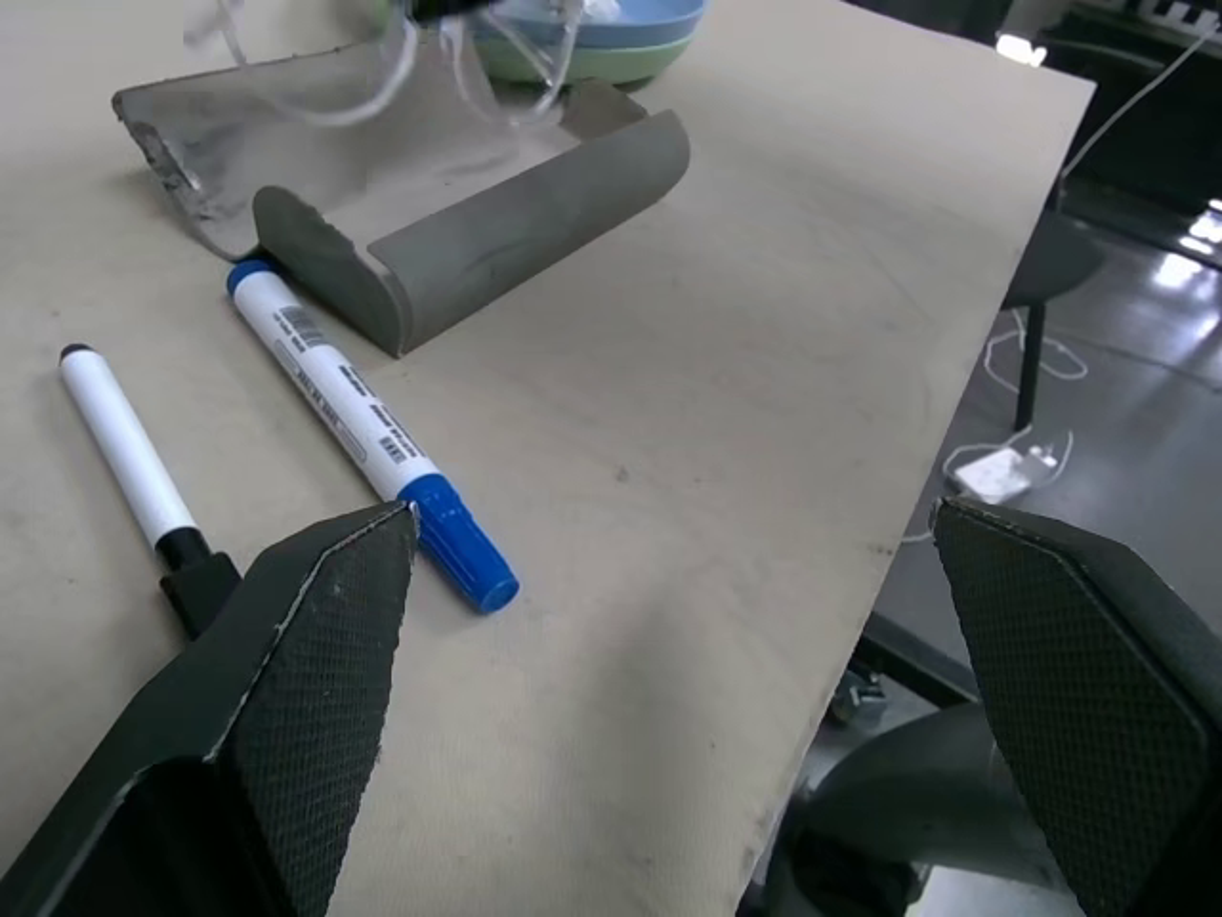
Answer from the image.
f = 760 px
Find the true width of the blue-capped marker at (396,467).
I'd put it at 1.1cm.
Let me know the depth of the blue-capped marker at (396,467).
About 13.4cm from the camera.
